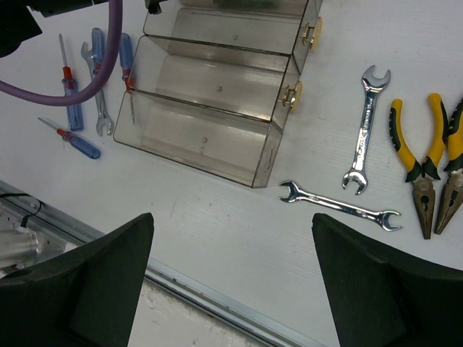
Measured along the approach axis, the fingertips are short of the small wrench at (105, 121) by 32 cm.
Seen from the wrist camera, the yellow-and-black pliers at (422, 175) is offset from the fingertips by 21 cm to the right.
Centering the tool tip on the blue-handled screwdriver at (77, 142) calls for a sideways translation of 27 cm to the left.
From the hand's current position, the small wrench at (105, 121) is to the left.
